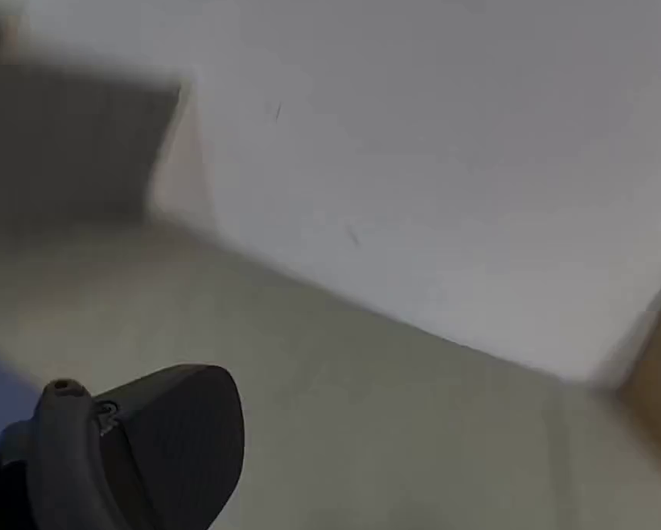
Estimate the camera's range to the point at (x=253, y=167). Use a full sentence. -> The point at (x=253, y=167) appears at a camera distance of 117.4 centimetres.
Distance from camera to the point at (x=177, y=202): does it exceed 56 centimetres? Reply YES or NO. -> YES
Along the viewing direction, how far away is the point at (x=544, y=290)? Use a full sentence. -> The z-distance from the camera to the point at (x=544, y=290) is 106.9 centimetres.
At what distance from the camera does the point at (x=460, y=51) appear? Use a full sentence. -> In this image, the depth of the point at (x=460, y=51) is roughly 97.2 centimetres.
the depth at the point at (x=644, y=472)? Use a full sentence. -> Looking through the camera, the point at (x=644, y=472) is about 71.1 centimetres away.
